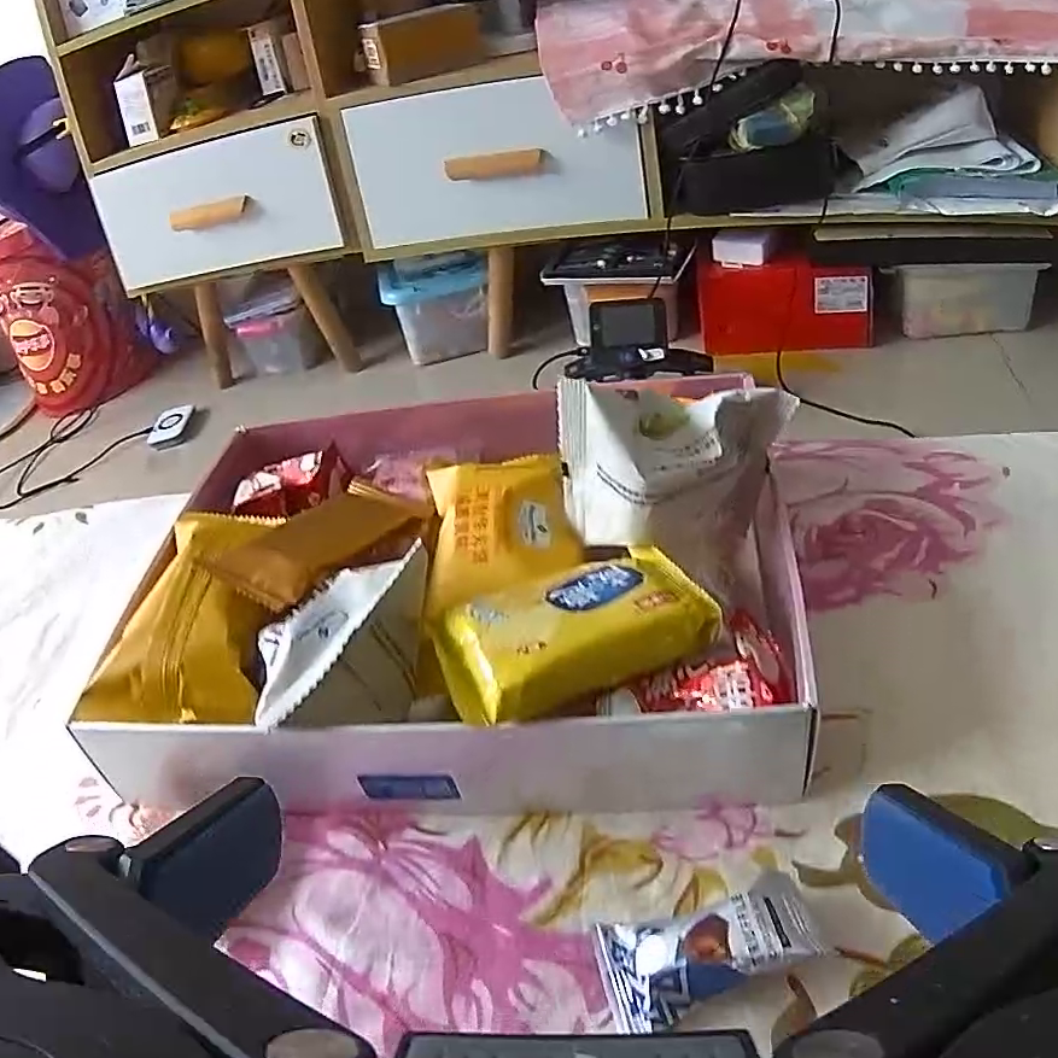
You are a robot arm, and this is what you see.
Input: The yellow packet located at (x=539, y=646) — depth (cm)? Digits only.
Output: 26.5
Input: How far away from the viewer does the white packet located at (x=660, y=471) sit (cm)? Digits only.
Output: 29.7
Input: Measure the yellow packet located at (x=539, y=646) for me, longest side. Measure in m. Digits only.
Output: 0.086
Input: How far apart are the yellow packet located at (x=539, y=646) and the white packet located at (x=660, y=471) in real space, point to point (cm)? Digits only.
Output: 7.5
